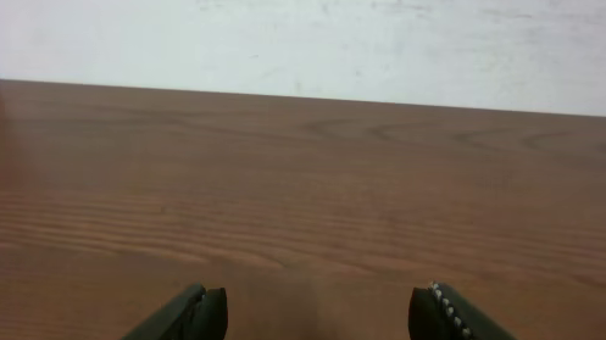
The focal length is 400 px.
**Question:** Tell me the distance from the viewpoint to the wooden side board at [117, 194]. Report lengths in metres. Roughly is fine.
**Answer:** 0.40

**Question:** Give the lateral move that would center the gripper on the wooden side board at [117, 194]. Report lengths in metres. Roughly is fine.
**Answer:** left 0.20

